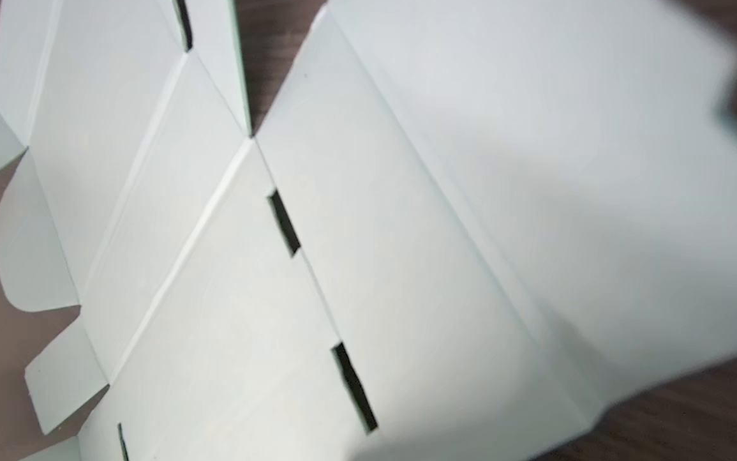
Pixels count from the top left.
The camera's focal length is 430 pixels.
Which is nearest the camera out of the point at (129, 66) and the point at (631, 360)? That would be the point at (631, 360).
Which is nearest the camera out of the blue sheet @ (566, 168) and the point at (132, 430)? That would be the blue sheet @ (566, 168).
Which is nearest the camera out of the point at (369, 156) and the point at (543, 32)? That would be the point at (543, 32).
I want to know how far the point at (612, 386) is from the camera. I need it in meters. Roughly is fine. Approximately 0.07 m.
